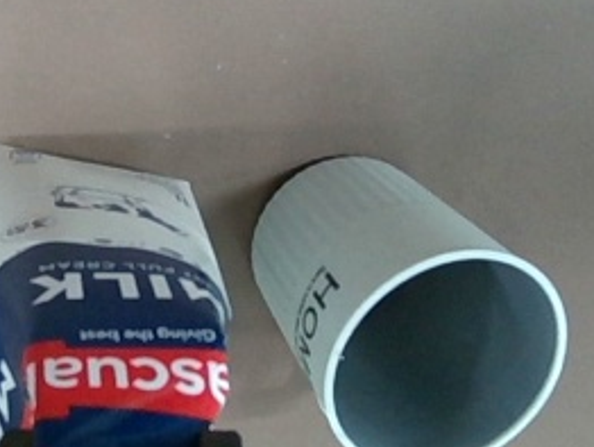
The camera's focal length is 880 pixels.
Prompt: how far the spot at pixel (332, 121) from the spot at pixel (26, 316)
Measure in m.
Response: 0.196m

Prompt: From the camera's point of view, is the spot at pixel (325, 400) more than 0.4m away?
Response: no

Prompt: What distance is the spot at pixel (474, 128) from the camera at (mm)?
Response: 371mm

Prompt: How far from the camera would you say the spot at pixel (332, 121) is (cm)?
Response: 34.9cm

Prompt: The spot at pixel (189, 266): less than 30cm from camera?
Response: yes

